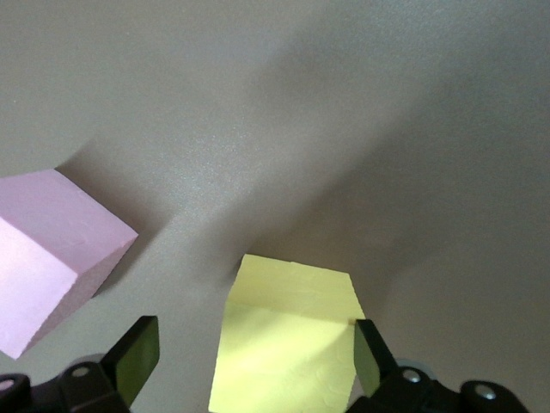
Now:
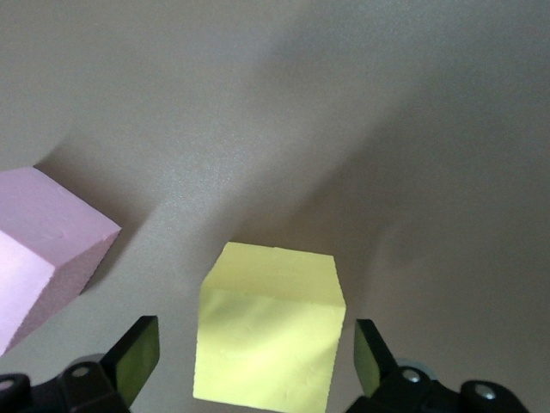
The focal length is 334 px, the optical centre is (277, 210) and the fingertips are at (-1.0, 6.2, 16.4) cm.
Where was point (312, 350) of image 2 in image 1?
[332, 369]
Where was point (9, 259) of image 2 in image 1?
[32, 264]
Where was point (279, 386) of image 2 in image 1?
[296, 403]
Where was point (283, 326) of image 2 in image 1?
[304, 343]
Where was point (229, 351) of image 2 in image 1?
[249, 367]
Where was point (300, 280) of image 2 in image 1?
[320, 297]
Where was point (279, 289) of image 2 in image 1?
[300, 306]
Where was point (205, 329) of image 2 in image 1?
[227, 344]
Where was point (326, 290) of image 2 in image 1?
[347, 309]
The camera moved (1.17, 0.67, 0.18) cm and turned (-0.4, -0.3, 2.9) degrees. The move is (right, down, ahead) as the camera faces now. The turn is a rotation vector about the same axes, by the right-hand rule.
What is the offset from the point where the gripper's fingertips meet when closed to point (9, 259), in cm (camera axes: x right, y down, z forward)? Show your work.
In image 1: (32, 264)
Lens distortion: small
Without the rotation = (32, 264) rotated by (0.4, 0.3, -2.9) degrees = (38, 274)
Disparity in x = 38 − 9 = 29 px
Pixels from centre = 38 − 277 = -239 px
Depth = (focal length × move right − pixels from centre × move ahead) / disparity = (334 × 1.17 − (-239) × 0.18) / 29 = (390.78 − (-43.02)) / 29 = 433.8 / 29 = 15.0 cm
Right of the camera ≈ -12.2 cm
Down from the camera ≈ 2.2 cm
From the fingertips = (right, down, depth) − fingertips = (-12.2, 2.2, 15.0) − (-1.0, 6.2, 16.4) = (-11.2, -4.0, -1.4) cm
Would closing now pinch that exact spot? no
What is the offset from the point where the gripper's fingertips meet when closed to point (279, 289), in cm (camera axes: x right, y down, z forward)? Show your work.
In image 1: (300, 306)
Lens distortion: small
Without the rotation = (300, 306) rotated by (0.4, 0.3, -2.9) degrees = (306, 302)
Disparity in x = 306 − 279 = 27 px
Pixels from centre = 306 − 277 = 29 px
Depth = (focal length × move right − pixels from centre × move ahead) / disparity = (334 × 1.17 − 29 × 0.18) / 27 = (390.78 − 5.22) / 27 = 385.56 / 27 = 14.3 cm
Right of the camera = (x − centre x) × depth / focal length = (279 − 277) × 14.3 / 334 = 0.1 cm
Down from the camera = (y − centre y) × depth / focal length = (289 − 210) × 14.3 / 334 = 3.4 cm
From the fingertips = (right, down, depth) − fingertips = (0.1, 3.4, 14.3) − (-1.0, 6.2, 16.4) = (1.1, -2.8, -2.1) cm
Would closing now pinch that exact spot? no
